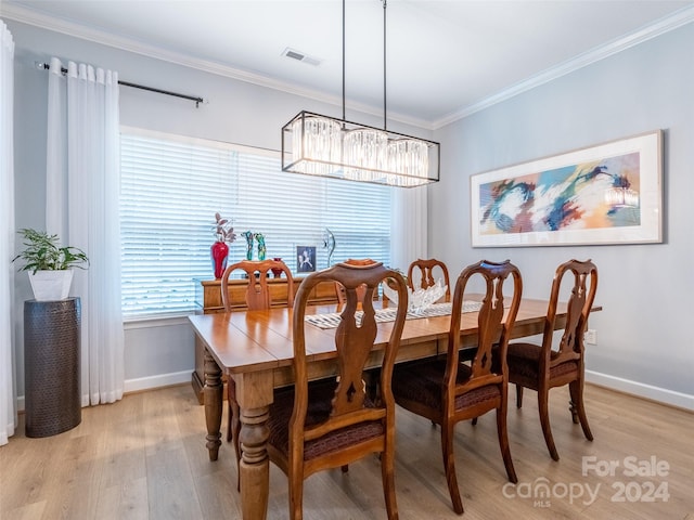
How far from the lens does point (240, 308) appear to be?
2.89m

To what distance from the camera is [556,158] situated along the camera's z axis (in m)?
3.26

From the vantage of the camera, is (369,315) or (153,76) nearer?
(369,315)

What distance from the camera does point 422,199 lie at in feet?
14.6

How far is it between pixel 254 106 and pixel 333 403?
117 inches

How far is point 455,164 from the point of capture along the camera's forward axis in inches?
168

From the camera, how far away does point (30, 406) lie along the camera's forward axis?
2193 millimetres

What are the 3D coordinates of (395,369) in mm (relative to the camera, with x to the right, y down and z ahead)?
(262, 597, 1972)

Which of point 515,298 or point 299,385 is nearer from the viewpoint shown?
point 299,385

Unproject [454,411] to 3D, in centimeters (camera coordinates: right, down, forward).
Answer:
(49, 68, 164)

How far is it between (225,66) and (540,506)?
3.74m

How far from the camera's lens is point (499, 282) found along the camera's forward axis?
162 cm

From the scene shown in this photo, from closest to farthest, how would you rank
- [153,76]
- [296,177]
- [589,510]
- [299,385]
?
[299,385]
[589,510]
[153,76]
[296,177]

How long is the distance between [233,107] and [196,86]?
34 cm

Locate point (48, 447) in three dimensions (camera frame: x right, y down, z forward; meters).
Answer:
(-1.71, 1.08, 2.08)

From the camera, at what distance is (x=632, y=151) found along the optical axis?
9.15ft

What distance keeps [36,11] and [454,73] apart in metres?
3.23

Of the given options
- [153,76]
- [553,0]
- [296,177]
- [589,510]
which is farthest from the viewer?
[296,177]

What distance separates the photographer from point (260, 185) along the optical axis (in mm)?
3498

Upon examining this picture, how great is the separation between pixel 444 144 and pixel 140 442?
4.16 meters

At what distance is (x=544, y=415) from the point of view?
1.95m

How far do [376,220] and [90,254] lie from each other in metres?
2.80

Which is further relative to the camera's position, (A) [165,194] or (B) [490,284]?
(A) [165,194]
